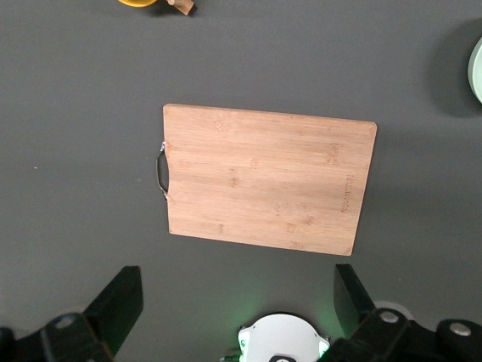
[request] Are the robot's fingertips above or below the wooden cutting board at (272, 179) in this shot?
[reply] In the shot, the robot's fingertips are below the wooden cutting board at (272, 179).
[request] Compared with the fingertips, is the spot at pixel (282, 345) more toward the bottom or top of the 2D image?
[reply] The spot at pixel (282, 345) is nearer the bottom of the 2D image than the fingertips.
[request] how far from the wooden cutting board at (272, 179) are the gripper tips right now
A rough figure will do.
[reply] From the end effector fingertips to the wooden cutting board it is 379 mm.
